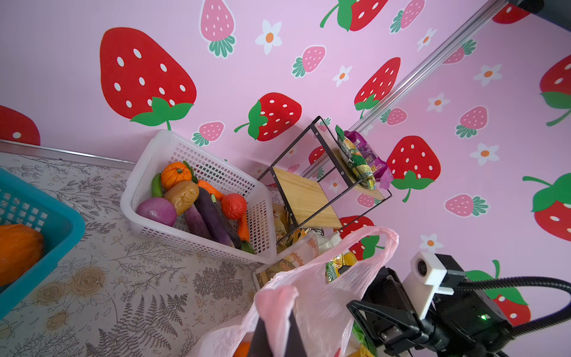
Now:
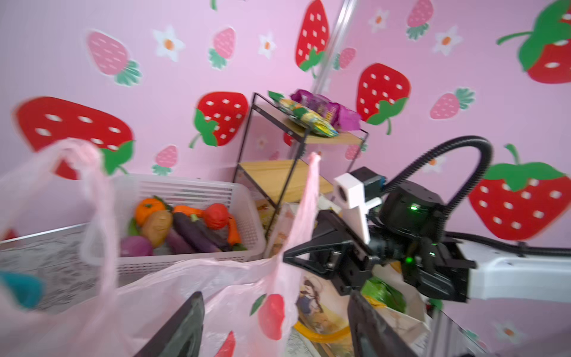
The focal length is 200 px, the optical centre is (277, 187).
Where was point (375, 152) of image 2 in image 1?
[388, 211]
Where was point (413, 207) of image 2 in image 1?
moved
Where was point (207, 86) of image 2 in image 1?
[277, 87]
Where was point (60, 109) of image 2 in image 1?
[148, 49]
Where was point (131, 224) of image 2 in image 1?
[155, 180]
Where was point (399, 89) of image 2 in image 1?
[430, 170]
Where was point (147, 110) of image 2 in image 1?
[219, 84]
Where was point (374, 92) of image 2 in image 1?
[407, 160]
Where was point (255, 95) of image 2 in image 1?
[319, 118]
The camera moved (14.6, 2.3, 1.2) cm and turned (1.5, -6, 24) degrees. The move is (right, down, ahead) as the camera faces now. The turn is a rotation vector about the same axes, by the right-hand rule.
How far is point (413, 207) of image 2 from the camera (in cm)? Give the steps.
In image 1: it moved, so can't triangulate
Estimated depth ≈ 26.6 cm
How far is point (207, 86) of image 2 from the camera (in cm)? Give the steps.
In image 1: (277, 87)
Lens distortion: small, but non-square pixels can throw off triangulation
Estimated depth ≈ 54.4 cm
